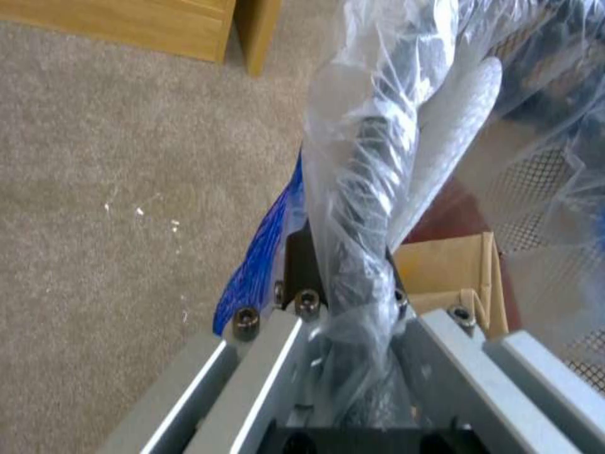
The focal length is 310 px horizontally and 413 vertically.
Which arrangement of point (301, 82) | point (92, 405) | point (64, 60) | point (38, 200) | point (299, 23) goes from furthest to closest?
1. point (299, 23)
2. point (301, 82)
3. point (64, 60)
4. point (38, 200)
5. point (92, 405)

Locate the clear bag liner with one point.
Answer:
[366,164]

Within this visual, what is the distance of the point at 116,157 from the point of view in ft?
1.524

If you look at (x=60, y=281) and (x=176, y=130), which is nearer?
(x=60, y=281)

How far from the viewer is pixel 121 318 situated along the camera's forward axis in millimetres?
378

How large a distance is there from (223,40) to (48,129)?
32.5 centimetres

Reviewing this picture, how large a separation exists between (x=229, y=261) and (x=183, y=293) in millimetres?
76

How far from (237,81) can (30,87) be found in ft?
1.104

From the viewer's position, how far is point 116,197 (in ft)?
1.440

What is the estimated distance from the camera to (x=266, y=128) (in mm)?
623

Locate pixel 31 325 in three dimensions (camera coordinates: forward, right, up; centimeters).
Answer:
(33.9, -29.9, -8.2)

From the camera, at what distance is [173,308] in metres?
0.409

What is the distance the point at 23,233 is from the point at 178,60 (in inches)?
13.95

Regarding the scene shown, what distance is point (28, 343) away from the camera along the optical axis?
0.331 metres

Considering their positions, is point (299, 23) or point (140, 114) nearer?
point (140, 114)

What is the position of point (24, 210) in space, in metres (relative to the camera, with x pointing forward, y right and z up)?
(0.383, -0.346, 0.015)

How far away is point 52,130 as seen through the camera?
440 millimetres

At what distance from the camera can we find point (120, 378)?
35.2cm
